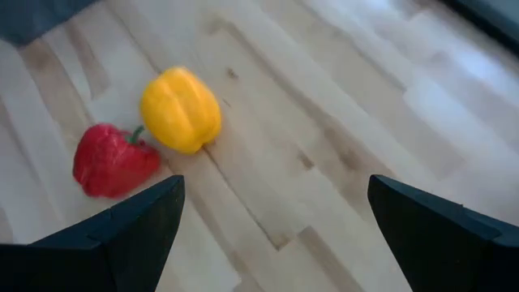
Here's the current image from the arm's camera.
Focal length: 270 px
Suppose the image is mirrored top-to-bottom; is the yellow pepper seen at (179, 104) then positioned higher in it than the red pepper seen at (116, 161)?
no

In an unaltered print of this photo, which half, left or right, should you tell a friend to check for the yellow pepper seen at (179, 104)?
left

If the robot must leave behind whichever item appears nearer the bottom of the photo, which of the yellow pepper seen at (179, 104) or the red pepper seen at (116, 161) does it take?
the yellow pepper

